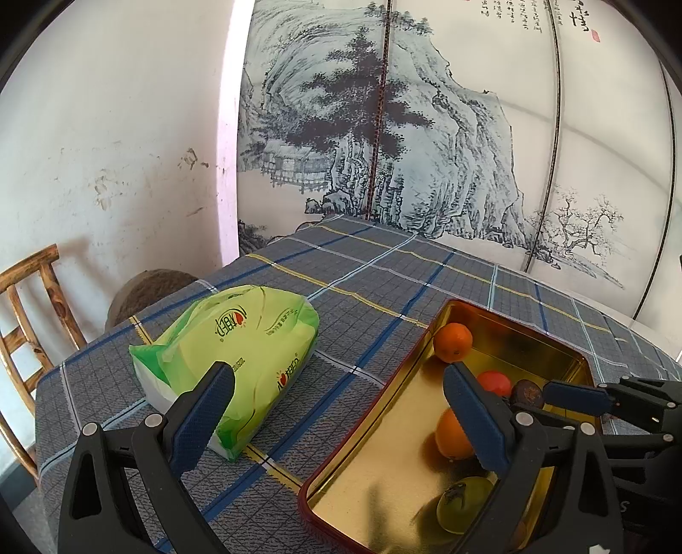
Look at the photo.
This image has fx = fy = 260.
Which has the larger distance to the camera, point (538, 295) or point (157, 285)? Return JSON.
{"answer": "point (157, 285)"}
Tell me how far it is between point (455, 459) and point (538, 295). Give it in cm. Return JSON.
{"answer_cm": 42.3}
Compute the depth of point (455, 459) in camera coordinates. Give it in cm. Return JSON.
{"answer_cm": 13.8}
